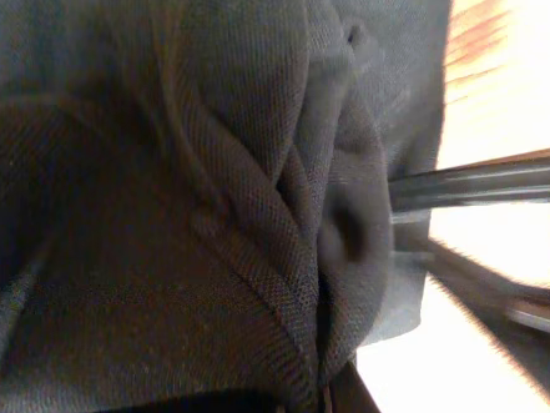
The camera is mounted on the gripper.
**camera to the spot at (472,97) distance pls
Tell me briefly.**
Roughly 17.8 centimeters.

**how much deeper in the frame is the spot at (8,49) than the spot at (271,412)
Answer in a sentence.**
My estimate is 7.5 centimeters.

**Tell me the distance from the viewpoint to the spot at (14,20). Answer in a sentence.**
I'd estimate 13.4 centimeters.

**Which of the two, the spot at (458,134) or the spot at (336,346), is further from the camera? Answer in a sentence.**
I'd go with the spot at (458,134).

**depth of the spot at (496,40)
Tell me briefly.**
Estimated at 16.9 centimeters.

**Find the distance between the spot at (458,134) and the spot at (271,412). Tell me briefly.**
Around 16.3 centimeters, point to point.

